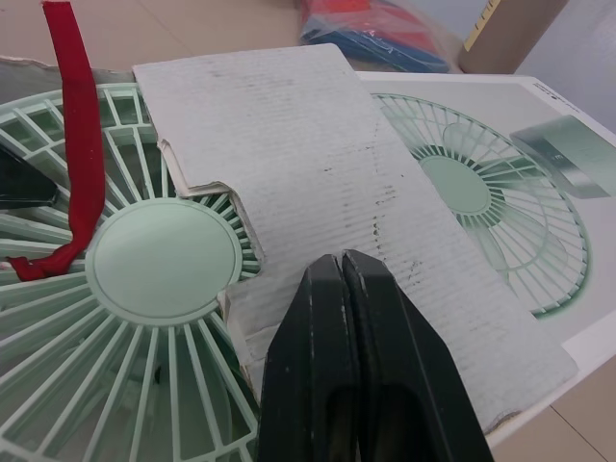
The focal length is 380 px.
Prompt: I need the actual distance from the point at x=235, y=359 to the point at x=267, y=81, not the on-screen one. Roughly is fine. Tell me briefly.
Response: Around 96 mm, point to point.

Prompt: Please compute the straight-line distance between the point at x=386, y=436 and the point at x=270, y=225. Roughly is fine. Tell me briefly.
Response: About 65 mm.

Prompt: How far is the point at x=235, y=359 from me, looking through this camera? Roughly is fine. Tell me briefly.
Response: 93 mm, roughly.

